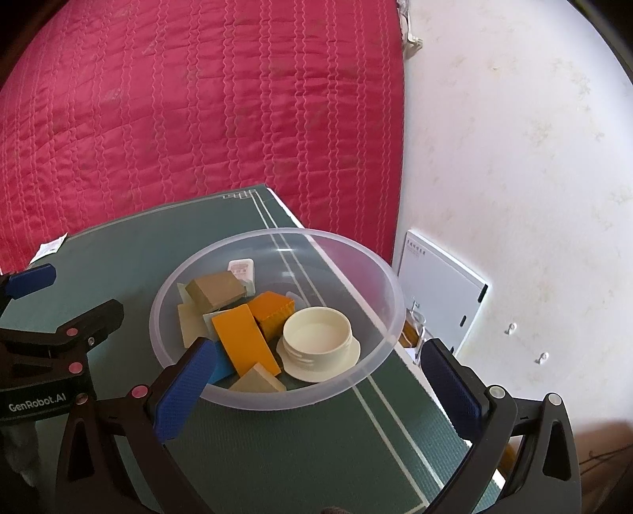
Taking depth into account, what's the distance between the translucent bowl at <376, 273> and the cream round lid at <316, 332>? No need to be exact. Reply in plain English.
A string stretched from the translucent bowl at <376, 273> to the cream round lid at <316, 332> would measure 10 centimeters.
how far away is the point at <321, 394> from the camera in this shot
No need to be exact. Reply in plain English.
From the look of it, the point at <321, 394> is 13 centimeters from the camera.
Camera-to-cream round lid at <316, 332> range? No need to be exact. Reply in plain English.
Looking through the camera, the cream round lid at <316, 332> is about 18 centimeters away.
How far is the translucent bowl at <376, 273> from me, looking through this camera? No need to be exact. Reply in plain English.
From the lens, the translucent bowl at <376, 273> is about 24 centimeters away.
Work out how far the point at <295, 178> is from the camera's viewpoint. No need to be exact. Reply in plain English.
From where the picture was taken, the point at <295, 178> is about 69 centimeters away.
